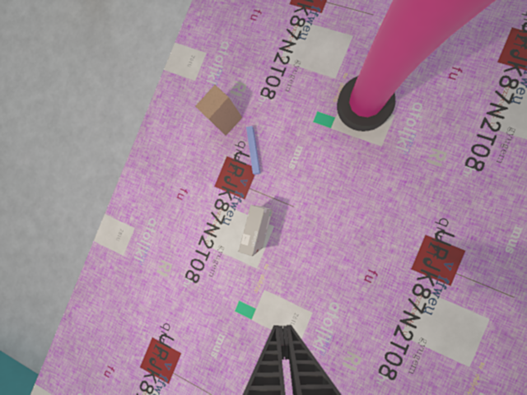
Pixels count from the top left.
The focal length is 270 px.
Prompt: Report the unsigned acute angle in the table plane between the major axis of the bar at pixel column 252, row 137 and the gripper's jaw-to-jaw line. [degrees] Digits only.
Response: 82

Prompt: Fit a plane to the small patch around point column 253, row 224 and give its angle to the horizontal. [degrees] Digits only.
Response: 0

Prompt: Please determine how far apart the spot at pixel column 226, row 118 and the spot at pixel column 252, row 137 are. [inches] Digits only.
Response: 2.1

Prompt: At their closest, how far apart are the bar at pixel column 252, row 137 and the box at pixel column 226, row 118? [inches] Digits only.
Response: 0.9

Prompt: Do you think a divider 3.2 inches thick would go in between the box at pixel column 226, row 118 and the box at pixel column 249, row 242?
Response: Yep

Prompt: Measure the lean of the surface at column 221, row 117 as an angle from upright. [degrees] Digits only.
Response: 0

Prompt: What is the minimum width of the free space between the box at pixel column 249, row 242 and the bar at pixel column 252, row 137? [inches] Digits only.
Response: 2.2

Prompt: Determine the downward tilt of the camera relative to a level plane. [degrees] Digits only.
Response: 80

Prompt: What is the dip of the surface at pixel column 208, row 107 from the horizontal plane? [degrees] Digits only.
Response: 0

